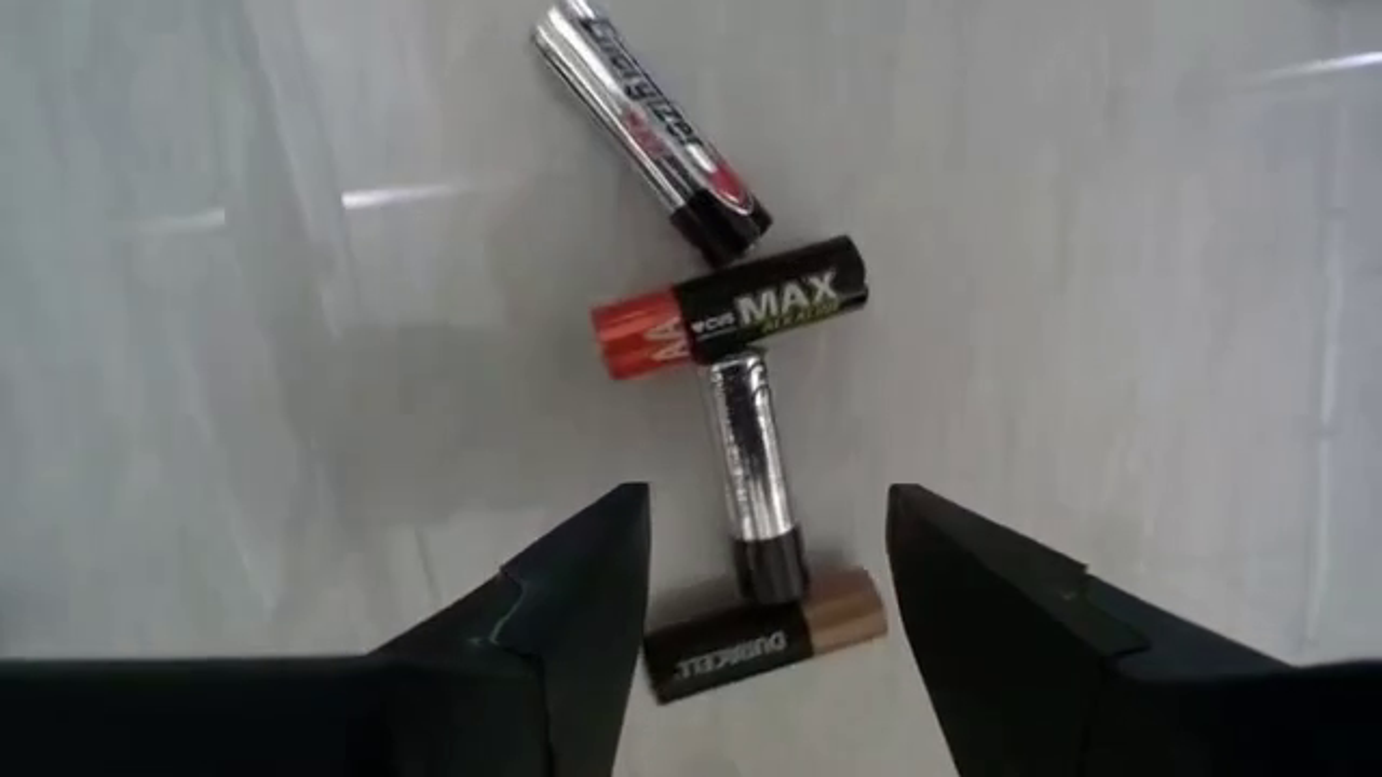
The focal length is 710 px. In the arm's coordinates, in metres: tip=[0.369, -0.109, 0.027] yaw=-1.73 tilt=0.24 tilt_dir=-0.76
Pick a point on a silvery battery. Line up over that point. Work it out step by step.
Silvery battery: pixel (769, 560)
Spot straight below the gripper: (734, 469)
Gap right in the picture: about 0.007 m
Gap up in the picture: about -0.018 m
Picture right, in the arm's axes = (cos(yaw), sin(yaw)) = (cos(-1.73), sin(-1.73)) = (-0.159, -0.987)
Picture up, in the arm's axes = (-sin(yaw), cos(yaw)) = (0.987, -0.159)
Move = gap right * picture right + gap up * picture up = 0.007 * (-0.159, -0.987) + (-0.018) * (0.987, -0.159) = (-0.019, -0.004) m
Goal = tip + move = (0.369, -0.109) + (-0.019, -0.004) = (0.350, -0.113) m
Distance to move = sqrt((-0.019)^2 + (-0.004)^2) = 0.019 m
Already lined up (within 0.02 m)? 0.019 < 0.02, so yes
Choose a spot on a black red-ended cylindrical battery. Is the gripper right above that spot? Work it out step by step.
Black red-ended cylindrical battery: pixel (694, 322)
Spot straight below the gripper: (734, 469)
Gap right in the picture: about -0.009 m
Gap up in the picture: about 0.028 m
Picture right, in the arm's axes = (cos(yaw), sin(yaw)) = (cos(-1.73), sin(-1.73)) = (-0.159, -0.987)
Picture up, in the arm's axes = (-sin(yaw), cos(yaw)) = (0.987, -0.159)
Move = gap right * picture right + gap up * picture up = -0.009 * (-0.159, -0.987) + 0.028 * (0.987, -0.159) = (0.029, 0.004) m
Goal = tip + move = (0.369, -0.109) + (0.029, 0.004) = (0.398, -0.105) m
Distance to move = sqrt(0.029^2 + 0.004^2) = 0.029 m
Lined up (within 0.02 m)? 0.029 >= 0.02, so no
